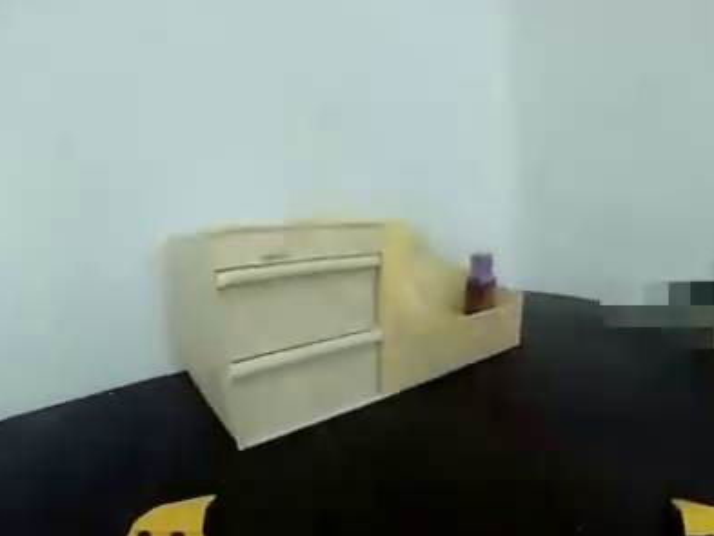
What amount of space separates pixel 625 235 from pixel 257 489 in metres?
0.761

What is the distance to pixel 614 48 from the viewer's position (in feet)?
1.911

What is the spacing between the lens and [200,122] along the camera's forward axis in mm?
396

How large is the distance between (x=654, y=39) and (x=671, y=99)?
0.145 meters

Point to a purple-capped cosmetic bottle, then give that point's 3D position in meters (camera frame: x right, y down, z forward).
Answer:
(480, 286), at (0.138, 0.019, 0.417)

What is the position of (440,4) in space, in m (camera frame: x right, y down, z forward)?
(0.125, -0.520, 0.610)

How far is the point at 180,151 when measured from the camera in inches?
15.21

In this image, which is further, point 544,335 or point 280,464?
point 544,335

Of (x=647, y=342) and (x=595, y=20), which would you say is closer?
(x=647, y=342)

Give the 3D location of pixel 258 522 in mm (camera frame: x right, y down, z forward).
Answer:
(-58, 126, 164)

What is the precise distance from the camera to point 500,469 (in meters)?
0.194

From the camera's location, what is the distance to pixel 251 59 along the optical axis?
0.420 meters

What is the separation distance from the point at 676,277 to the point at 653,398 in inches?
18.47

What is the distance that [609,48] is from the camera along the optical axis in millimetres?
591

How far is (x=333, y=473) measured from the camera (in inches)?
8.20

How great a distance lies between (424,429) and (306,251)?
0.491 ft

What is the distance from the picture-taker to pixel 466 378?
344 millimetres

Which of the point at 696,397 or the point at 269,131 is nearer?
the point at 696,397

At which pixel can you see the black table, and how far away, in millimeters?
[447, 516], 159 millimeters

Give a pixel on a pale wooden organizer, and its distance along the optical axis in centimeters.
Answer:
[311, 326], 26.7 centimeters
